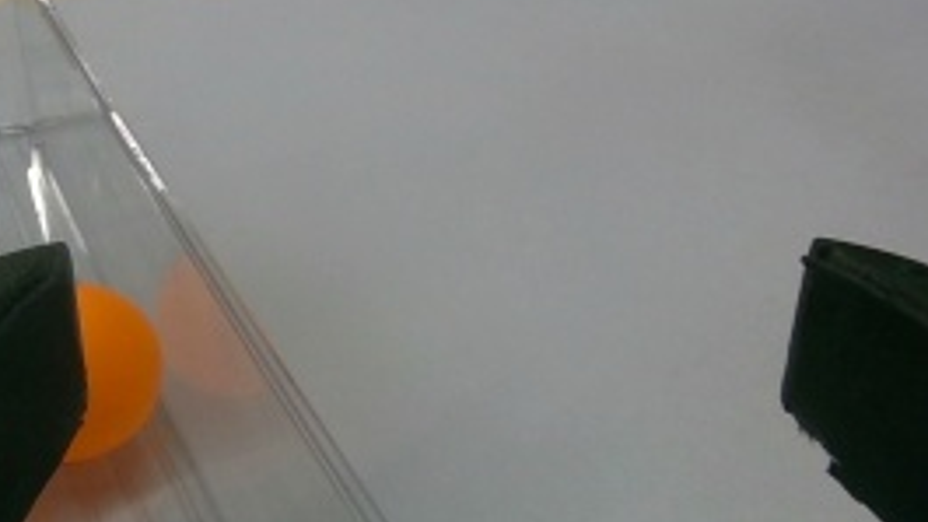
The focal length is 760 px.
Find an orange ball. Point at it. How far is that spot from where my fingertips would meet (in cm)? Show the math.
Where the fingertips would meet: at (422, 275), depth ≈ 11.4 cm
Orange ball: at (117, 338), depth ≈ 16.9 cm
Ahead = object depth - fingertip depth = 16.9 - 11.4 = 5.5 cm
Right of the fingertips ≈ -6.3 cm
Down from the fingertips ≈ 1.8 cm
Distance = √(ahead² + right² + down²) = √(5.5² + (-6.3)² + 1.8²) = 8.6 cm
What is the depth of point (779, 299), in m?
0.260
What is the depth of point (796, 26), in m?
0.441
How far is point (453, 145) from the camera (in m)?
0.307
